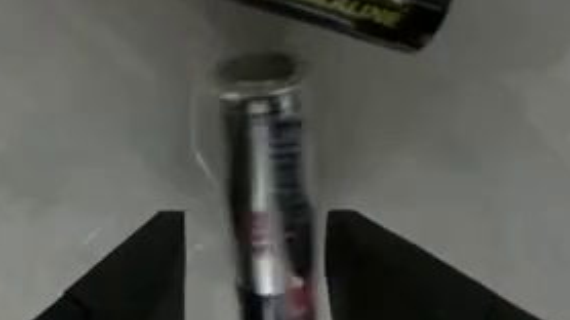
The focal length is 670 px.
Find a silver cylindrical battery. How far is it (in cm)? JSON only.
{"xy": [265, 150], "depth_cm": 9.0}
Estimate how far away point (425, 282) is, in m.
0.078
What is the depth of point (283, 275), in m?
0.097
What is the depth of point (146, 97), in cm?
9.7
